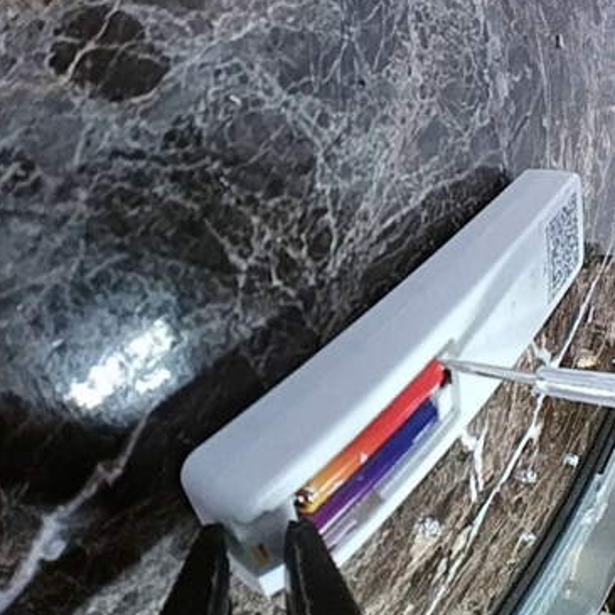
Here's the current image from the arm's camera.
(1) Cropping slivers off the image's upper edge, which object is lost sooner, the QR code near (x=565, y=235) or the purple battery near (x=363, y=484)?
Solution: The QR code.
(2) If this photo were mirrored by mistake, on which side of the QR code near (x=565, y=235) would the purple battery near (x=363, y=484) appear, left or right?
Solution: Right.
(3) A graduated filter darkens the photo progressively toward its top edge. Which of the QR code near (x=565, y=235) or the purple battery near (x=363, y=484) gets darkened more?
Solution: The QR code.
(4) Splitting the picture with one vertical line so the QR code near (x=565, y=235) and the purple battery near (x=363, y=484) land on different sides, which side gets the QR code near (x=565, y=235): left or right?
Solution: Right.
